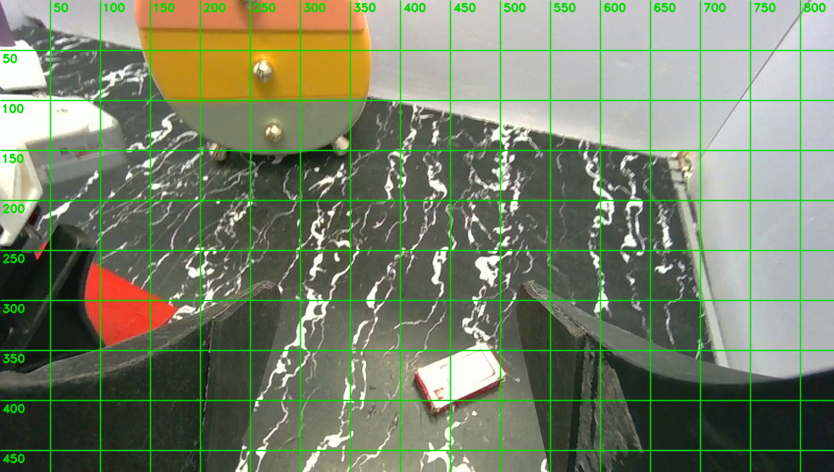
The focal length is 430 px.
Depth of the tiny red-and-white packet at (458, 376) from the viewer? Its depth is about 36.7 cm.
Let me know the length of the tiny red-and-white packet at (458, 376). 7.5 cm.
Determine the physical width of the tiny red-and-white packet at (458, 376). Probably around 3.8 cm.
